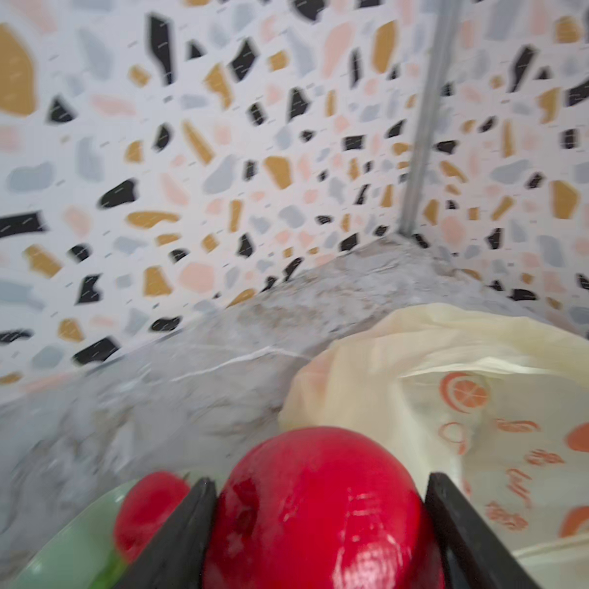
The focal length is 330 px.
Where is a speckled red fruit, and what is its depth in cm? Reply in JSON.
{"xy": [322, 518], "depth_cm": 6.8}
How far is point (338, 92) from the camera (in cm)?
52.5
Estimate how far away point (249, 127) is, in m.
0.465
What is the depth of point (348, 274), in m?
0.647
